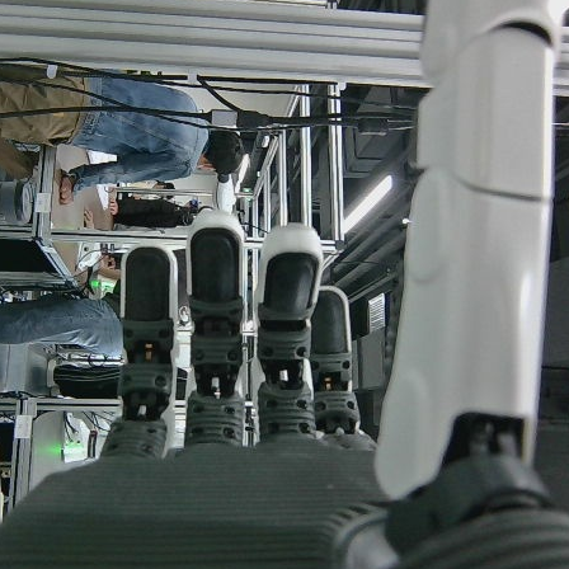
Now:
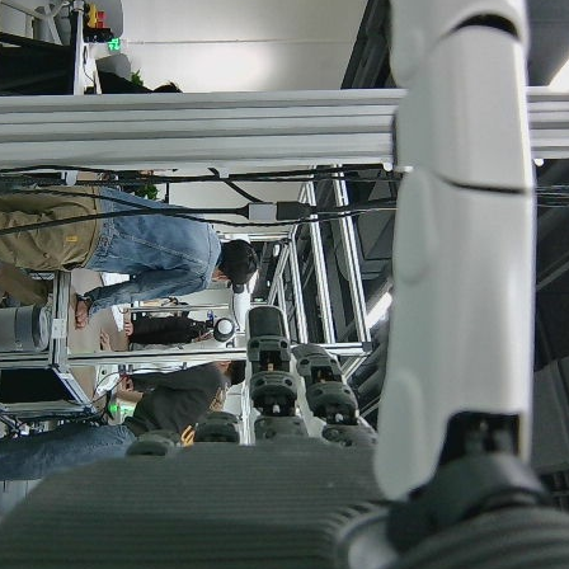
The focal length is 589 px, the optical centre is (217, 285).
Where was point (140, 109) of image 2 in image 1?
[118, 11]
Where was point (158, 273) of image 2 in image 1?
[143, 156]
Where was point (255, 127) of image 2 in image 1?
[224, 38]
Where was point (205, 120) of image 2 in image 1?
[177, 26]
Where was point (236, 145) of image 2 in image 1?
[205, 54]
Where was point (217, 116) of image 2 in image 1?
[189, 24]
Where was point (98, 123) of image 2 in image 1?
[78, 21]
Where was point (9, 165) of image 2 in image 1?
out of view
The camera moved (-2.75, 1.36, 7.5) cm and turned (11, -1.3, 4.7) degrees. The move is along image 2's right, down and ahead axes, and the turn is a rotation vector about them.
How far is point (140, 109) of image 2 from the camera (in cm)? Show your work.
Match in image 1: (118, 11)
Lens distortion: small
Without the rotation = (118, 11) rotated by (-11, 1.3, -4.7) degrees = (121, 147)
Shift in y = 147 - 109 = 38 px
Pixels from centre = 147 - 285 = -138 px
Depth = (focal length * move down - pixels from centre * move ahead) / shift = (589 * 1.36 - (-138) * 7.5) / 38 = (801.04 - (-1035)) / 38 = 1836.04 / 38 = 48.3 cm
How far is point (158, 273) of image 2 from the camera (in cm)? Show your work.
Match in image 1: (143, 156)
Lens distortion: small
Without the rotation = (143, 156) rotated by (-11, 1.3, -4.7) degrees = (153, 277)
Shift in x = 153 - 158 = -5 px, too small to triangulate
Depth by eye ~ 235.7 cm
